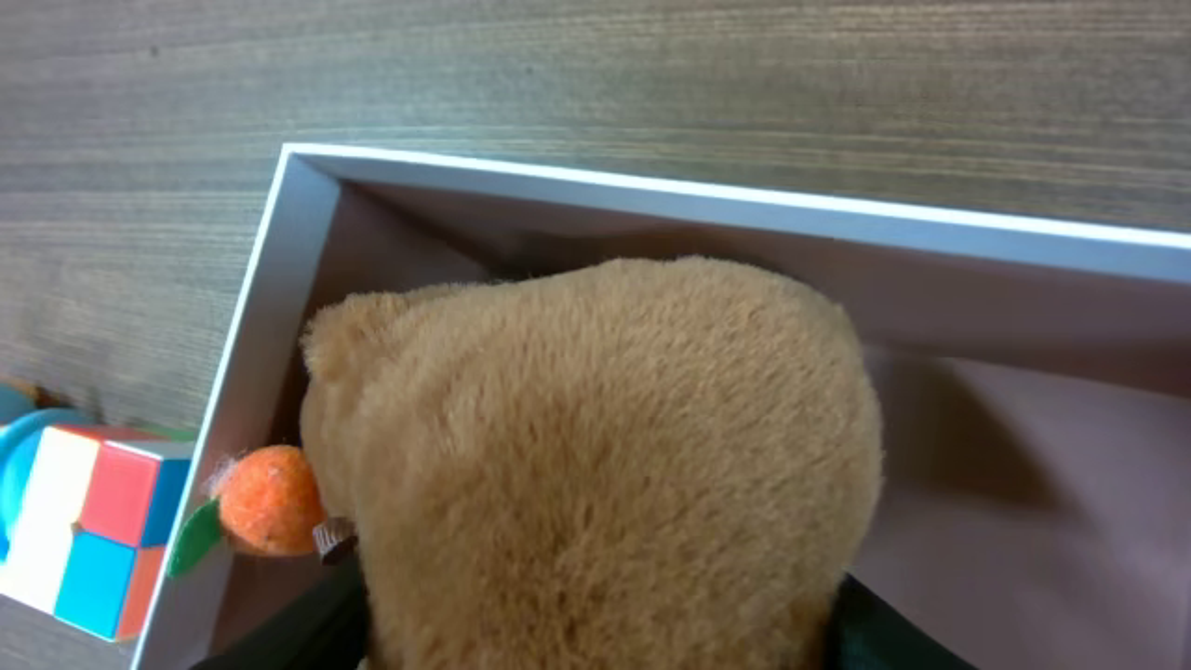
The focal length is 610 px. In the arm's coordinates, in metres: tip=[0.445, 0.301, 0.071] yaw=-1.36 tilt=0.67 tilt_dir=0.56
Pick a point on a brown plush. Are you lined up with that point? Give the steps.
Brown plush: at (588, 430)
Spot straight below the gripper: (588, 554)
Offset right in the image ≈ 0.009 m
Offset up in the image ≈ 0.019 m
Image right, in the arm's axes = (cos(yaw), sin(yaw)) = (cos(-1.36), sin(-1.36)) = (0.209, -0.978)
Image up, in the arm's axes = (-sin(yaw), cos(yaw)) = (0.978, 0.209)
Move = offset right * image right + offset up * image up = 0.009 * (0.209, -0.978) + 0.019 * (0.978, 0.209) = (0.020, -0.005) m
Target = tip + move = (0.445, 0.301) + (0.020, -0.005) = (0.465, 0.296) m
Length of the move = sqrt(0.020^2 + (-0.005)^2) = 0.021 m
Lined up (within 0.02 m)? 0.021 >= 0.02, so no
